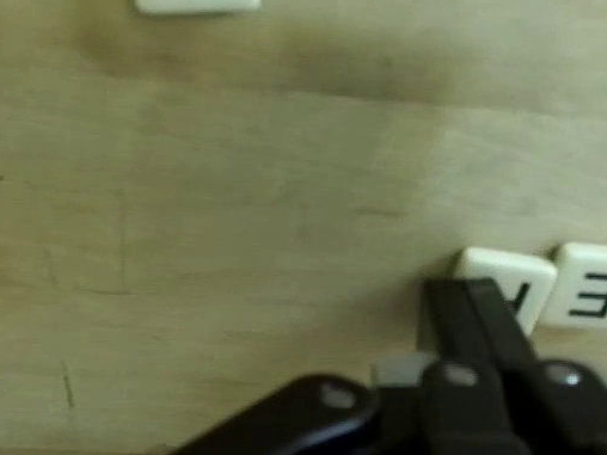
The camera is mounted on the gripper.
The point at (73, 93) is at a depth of 146 mm.
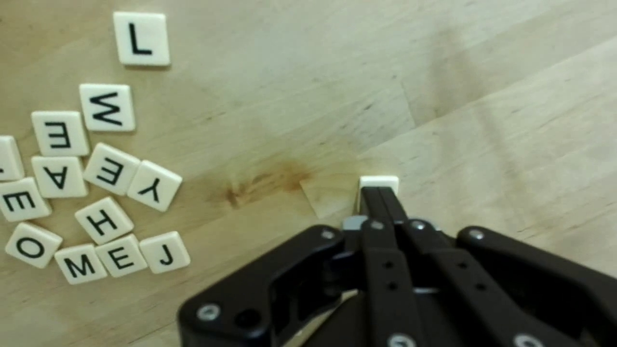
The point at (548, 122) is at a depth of 169 mm.
